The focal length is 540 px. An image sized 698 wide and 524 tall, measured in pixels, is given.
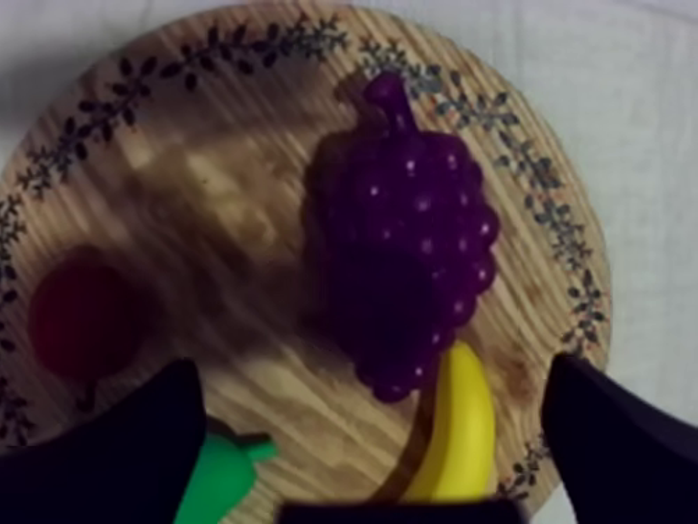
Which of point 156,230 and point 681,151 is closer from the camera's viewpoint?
point 156,230

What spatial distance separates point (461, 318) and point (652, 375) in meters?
0.173

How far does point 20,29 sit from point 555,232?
0.280 metres

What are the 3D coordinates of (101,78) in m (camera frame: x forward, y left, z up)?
(0.207, 0.108, 0.079)

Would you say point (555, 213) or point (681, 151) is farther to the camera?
point (681, 151)

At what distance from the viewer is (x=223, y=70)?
0.218 m

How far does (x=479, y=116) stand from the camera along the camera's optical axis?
239 mm

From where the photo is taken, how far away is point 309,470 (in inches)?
10.10

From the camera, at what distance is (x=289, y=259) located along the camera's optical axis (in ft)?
0.792

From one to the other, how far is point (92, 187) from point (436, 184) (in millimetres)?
146

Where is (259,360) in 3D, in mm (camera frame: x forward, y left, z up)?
(245, 41, -45)

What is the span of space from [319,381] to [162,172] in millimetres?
120

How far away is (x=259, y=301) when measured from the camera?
24.1cm

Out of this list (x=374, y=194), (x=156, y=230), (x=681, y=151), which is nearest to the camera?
(x=374, y=194)

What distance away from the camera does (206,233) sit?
9.17 inches

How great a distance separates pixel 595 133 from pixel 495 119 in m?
0.069

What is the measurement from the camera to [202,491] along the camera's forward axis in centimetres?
20.8

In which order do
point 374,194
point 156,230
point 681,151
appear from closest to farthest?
point 374,194 < point 156,230 < point 681,151

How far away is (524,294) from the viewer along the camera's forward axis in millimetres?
258

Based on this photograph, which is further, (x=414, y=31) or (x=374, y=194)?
(x=414, y=31)

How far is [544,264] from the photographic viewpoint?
0.257 meters

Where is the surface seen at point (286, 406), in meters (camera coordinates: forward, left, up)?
(0.250, 0.030, -0.069)

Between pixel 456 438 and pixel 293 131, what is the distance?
0.510 ft
